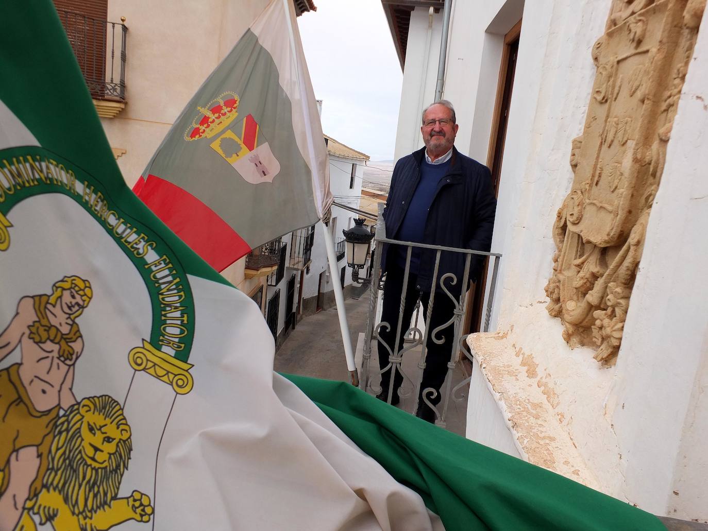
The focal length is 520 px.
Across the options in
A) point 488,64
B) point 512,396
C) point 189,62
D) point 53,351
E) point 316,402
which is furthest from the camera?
point 189,62

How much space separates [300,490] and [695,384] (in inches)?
37.3

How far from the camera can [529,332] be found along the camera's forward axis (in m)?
2.48

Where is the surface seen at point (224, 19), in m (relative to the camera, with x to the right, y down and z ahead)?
(-2.12, -4.02, 8.56)

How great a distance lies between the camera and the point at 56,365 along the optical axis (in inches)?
35.1

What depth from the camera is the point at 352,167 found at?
87.5 ft

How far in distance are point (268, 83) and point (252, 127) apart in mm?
259

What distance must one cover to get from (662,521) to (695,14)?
1.32m

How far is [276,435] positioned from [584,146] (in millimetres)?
1737

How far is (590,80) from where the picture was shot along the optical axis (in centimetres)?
221

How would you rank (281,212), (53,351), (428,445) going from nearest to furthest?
1. (53,351)
2. (428,445)
3. (281,212)

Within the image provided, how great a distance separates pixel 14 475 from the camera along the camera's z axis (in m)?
0.79

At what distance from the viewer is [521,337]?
2570 millimetres

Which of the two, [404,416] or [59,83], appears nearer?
[59,83]

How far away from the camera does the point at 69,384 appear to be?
35.8 inches

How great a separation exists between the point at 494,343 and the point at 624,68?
146 centimetres

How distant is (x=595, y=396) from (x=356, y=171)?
26.9 m

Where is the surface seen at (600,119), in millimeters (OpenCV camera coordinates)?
(939, -556, 1995)

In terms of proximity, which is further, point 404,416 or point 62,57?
point 404,416

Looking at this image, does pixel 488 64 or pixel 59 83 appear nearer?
pixel 59 83

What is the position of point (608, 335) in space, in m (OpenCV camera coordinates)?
(0.85, 0.23, 1.75)

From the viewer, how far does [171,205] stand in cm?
259

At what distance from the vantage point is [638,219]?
1665 millimetres
